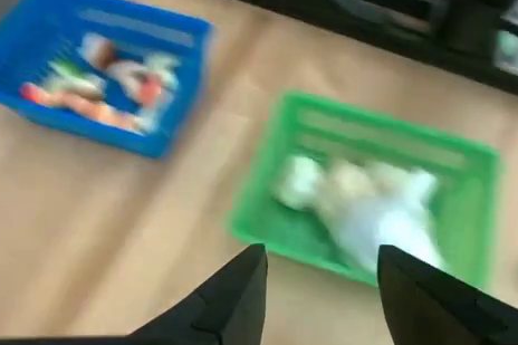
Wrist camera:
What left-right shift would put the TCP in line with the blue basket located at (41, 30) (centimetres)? Maybe 21.4 centimetres to the left.
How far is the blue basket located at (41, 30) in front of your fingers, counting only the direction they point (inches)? 9.0 inches or so.
